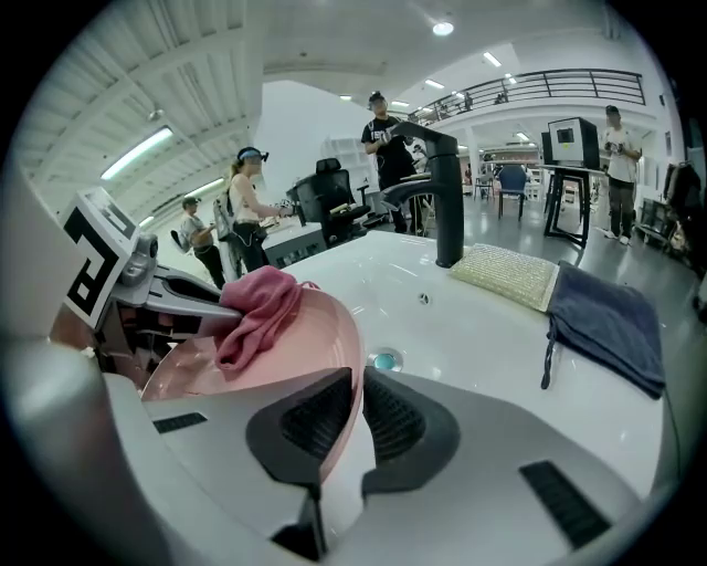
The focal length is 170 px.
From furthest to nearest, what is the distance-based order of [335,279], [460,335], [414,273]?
1. [335,279]
2. [414,273]
3. [460,335]

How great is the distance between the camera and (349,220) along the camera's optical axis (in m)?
2.003

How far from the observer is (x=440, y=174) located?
175 mm

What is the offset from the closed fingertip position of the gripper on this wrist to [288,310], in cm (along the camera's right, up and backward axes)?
(-6.9, 2.7, -6.9)

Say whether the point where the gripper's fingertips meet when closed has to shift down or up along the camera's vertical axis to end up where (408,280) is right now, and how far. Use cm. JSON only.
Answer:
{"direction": "up", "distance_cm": 6.2}

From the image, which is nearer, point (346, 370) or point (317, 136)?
point (346, 370)

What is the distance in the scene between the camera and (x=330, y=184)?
2007 mm

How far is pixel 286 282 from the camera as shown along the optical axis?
0.186 m

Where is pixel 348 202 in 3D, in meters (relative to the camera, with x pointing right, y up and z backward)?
(-0.129, 1.129, -2.135)

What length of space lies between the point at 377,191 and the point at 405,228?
2035mm

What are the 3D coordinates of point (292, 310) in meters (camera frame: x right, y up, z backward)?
(-0.073, -0.027, -0.178)

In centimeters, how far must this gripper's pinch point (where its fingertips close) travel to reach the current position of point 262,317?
11.7

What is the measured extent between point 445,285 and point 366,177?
13.322 feet

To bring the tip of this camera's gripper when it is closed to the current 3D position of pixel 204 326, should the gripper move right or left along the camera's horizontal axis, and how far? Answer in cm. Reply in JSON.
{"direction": "left", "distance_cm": 13.8}

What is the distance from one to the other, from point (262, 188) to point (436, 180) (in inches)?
126.24

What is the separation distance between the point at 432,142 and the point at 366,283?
0.755 feet

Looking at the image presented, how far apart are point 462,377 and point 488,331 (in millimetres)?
54

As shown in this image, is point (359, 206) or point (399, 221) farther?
point (359, 206)

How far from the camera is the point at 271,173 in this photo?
93.12 inches

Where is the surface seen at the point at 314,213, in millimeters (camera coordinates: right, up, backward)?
(-587, 968, -2108)

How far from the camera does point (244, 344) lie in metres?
0.151

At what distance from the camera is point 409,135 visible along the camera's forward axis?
0.151 m

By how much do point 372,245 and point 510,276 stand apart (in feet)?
0.994

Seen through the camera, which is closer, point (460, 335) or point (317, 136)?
point (460, 335)

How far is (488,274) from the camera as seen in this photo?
176 mm

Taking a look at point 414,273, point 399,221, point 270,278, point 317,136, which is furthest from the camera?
point 317,136

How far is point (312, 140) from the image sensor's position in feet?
8.383
